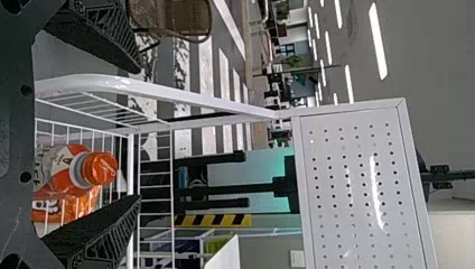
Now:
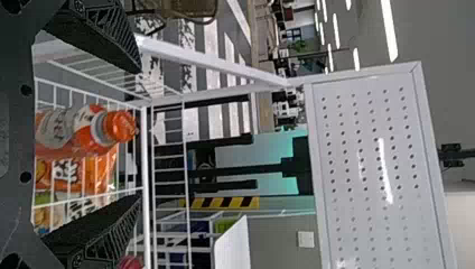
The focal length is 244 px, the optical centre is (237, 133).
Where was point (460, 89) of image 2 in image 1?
[447, 108]
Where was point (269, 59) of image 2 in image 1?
[263, 74]
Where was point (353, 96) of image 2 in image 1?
[340, 131]
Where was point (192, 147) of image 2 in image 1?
[183, 164]
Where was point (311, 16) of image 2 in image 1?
[305, 32]
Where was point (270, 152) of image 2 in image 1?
[262, 171]
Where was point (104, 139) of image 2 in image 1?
[83, 183]
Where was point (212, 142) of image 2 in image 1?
[203, 160]
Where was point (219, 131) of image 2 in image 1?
[212, 146]
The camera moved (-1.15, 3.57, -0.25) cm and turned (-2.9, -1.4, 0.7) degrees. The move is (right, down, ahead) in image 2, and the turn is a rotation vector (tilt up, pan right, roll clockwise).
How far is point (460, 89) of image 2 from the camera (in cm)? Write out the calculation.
In image 1: (447, 108)
Lens distortion: small
Corrected for the turn = (447, 108) rotated by (2.9, 1.4, -0.7) degrees = (459, 92)
Shift in y = 92 − 89 = 3 px, too small to triangulate
Depth by eye ≈ 241.3 cm
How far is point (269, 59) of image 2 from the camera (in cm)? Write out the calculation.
In image 1: (263, 74)
Lens distortion: small
Corrected for the turn = (263, 74) rotated by (2.9, 1.4, -0.7) degrees = (269, 60)
Shift in y = 60 − 59 = 1 px, too small to triangulate
Depth by eye ≈ 756.3 cm
